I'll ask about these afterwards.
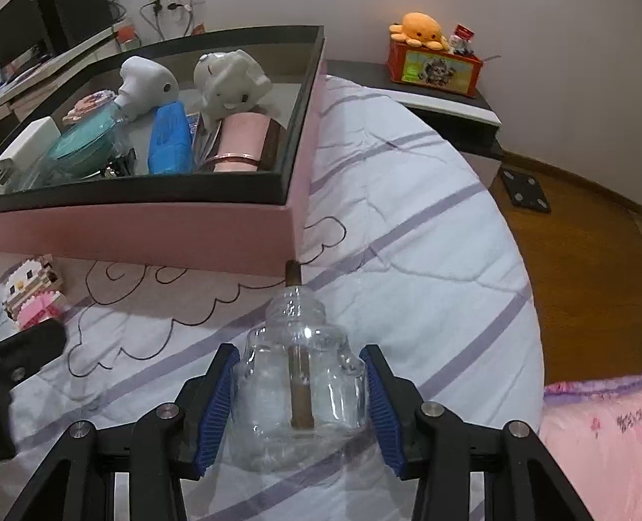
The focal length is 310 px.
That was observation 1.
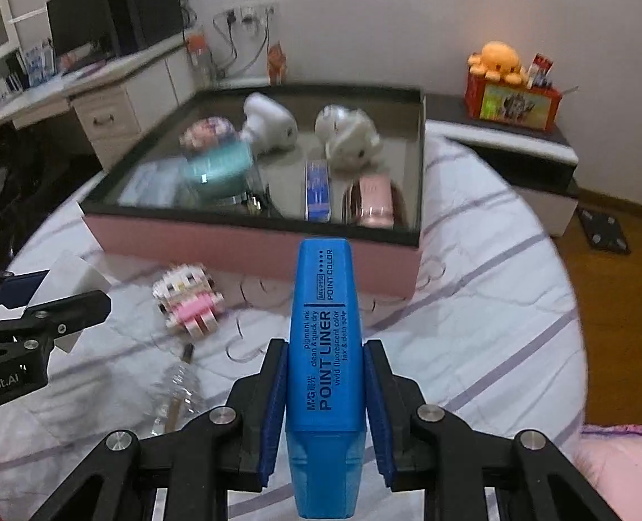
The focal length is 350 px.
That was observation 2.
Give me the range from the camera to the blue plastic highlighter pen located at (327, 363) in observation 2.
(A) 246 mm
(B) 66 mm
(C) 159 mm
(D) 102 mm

(D) 102 mm

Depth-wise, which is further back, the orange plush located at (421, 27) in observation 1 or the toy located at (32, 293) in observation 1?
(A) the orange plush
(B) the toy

(A) the orange plush

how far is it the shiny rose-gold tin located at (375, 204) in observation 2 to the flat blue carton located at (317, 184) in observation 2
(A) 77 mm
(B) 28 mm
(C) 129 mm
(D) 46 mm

(A) 77 mm

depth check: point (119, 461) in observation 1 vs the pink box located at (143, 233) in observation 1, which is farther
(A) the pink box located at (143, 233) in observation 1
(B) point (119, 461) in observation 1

(A) the pink box located at (143, 233) in observation 1

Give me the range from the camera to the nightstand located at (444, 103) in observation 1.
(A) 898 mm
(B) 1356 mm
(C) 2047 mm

(A) 898 mm

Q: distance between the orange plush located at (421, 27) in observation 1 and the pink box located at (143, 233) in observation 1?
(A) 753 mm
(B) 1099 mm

(B) 1099 mm

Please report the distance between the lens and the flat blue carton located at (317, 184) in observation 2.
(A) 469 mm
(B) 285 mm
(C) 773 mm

(B) 285 mm

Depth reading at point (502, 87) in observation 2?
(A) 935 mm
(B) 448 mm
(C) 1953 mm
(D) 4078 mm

(A) 935 mm

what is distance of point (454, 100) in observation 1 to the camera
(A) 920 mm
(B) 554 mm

(A) 920 mm

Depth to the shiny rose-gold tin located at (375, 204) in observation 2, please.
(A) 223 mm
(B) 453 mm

(A) 223 mm

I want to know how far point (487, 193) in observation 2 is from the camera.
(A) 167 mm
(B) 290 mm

(B) 290 mm

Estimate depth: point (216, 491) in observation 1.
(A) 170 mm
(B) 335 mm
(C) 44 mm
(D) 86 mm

(D) 86 mm

